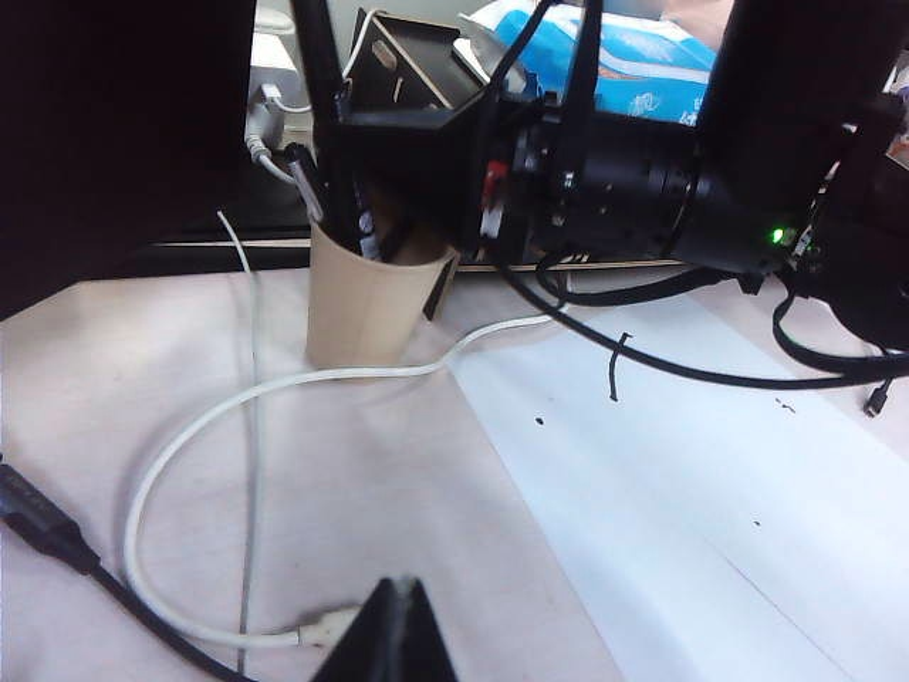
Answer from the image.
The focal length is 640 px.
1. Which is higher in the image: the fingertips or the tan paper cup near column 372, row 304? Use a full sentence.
In the image, the tan paper cup near column 372, row 304 appears higher than the fingertips.
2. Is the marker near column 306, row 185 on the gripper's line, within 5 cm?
No.
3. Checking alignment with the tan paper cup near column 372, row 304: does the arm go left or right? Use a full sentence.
To bring the tool in line with the tan paper cup near column 372, row 304, nudge it left.
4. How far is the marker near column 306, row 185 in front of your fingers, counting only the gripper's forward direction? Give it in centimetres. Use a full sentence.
The fingertips would draw level with the marker near column 306, row 185 after a forward move of 22 cm.
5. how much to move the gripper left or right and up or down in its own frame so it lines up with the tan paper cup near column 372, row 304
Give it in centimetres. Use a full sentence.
The in-plane displacement from the gripper axis to the tan paper cup near column 372, row 304 amounts to 4 cm to the left and 6 cm down.
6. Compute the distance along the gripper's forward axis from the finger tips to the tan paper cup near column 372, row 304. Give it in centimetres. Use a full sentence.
The tan paper cup near column 372, row 304 lies ahead of the gripper tips, along the gripper axis, by 23 cm.
